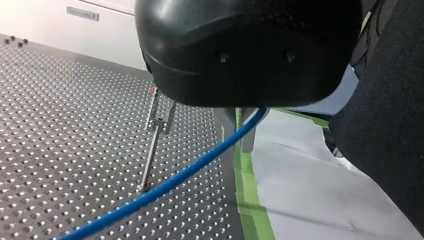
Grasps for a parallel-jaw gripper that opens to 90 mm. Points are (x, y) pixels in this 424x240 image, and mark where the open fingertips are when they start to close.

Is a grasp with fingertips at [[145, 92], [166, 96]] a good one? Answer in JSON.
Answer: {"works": false, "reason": "misses"}

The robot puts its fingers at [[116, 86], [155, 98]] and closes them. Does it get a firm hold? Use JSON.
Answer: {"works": false, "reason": "misses"}

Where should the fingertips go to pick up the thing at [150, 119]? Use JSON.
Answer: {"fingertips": [[135, 102], [174, 115]]}

